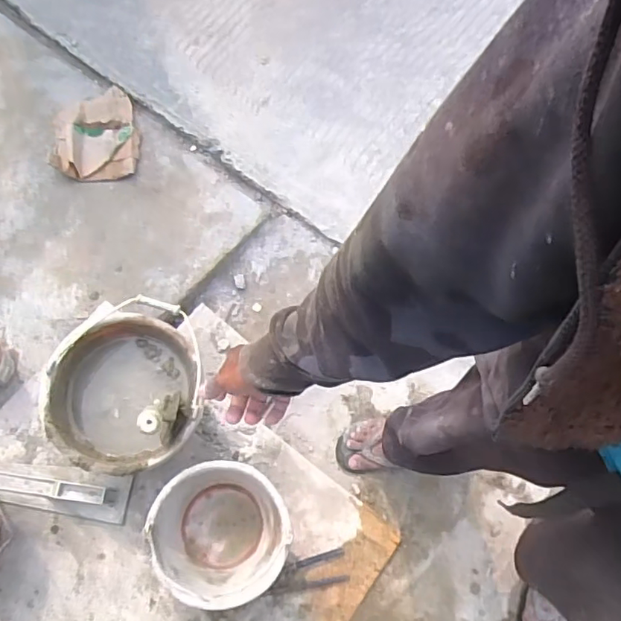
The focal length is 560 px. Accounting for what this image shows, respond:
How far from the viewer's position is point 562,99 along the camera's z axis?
205 millimetres

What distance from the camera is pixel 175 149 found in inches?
54.03

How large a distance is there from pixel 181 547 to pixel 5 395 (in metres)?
0.46

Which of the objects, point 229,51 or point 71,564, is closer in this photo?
point 71,564

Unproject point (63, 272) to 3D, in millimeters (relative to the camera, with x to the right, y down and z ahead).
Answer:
(-559, -87, 1262)

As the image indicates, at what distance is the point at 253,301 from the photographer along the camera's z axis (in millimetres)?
1289

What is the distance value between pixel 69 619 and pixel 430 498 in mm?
724

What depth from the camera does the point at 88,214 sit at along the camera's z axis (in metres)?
1.28

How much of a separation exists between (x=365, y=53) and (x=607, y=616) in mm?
1305

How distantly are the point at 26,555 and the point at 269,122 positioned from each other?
108.3cm

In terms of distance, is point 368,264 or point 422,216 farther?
point 368,264

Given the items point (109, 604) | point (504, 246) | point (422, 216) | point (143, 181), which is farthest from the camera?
point (143, 181)

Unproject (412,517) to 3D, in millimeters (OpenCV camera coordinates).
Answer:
(216, 437, 1178)

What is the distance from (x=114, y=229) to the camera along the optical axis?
1292 millimetres

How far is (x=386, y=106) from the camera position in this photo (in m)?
1.43

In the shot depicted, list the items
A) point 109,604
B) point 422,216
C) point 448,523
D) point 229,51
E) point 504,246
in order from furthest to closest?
point 229,51 > point 448,523 > point 109,604 > point 422,216 > point 504,246

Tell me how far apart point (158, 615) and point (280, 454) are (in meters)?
0.36

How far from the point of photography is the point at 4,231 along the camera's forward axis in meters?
1.25

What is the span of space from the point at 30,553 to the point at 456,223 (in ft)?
3.47

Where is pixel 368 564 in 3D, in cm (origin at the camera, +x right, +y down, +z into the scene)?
(11.5, 50.0, 109.4)

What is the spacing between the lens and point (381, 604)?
1.08 meters

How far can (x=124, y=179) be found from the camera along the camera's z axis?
1320 mm

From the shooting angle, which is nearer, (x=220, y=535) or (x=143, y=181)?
(x=220, y=535)
